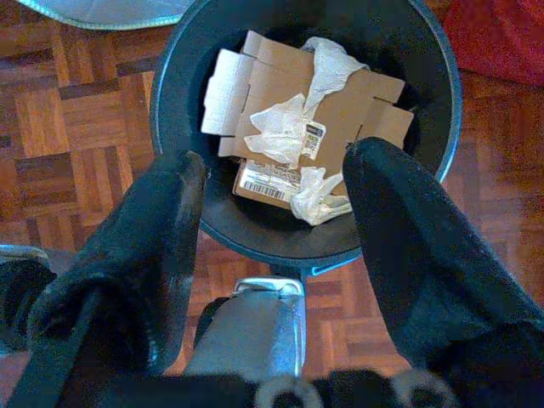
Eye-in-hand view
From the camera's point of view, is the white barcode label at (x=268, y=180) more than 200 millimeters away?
Yep.
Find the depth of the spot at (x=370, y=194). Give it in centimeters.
~8.3 centimeters.
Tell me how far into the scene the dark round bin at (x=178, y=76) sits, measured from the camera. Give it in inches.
~14.8 inches.
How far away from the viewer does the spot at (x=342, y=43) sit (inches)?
~16.9 inches.
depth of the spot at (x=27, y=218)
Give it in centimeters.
~69.9 centimeters.
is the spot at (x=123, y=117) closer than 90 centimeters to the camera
Yep.
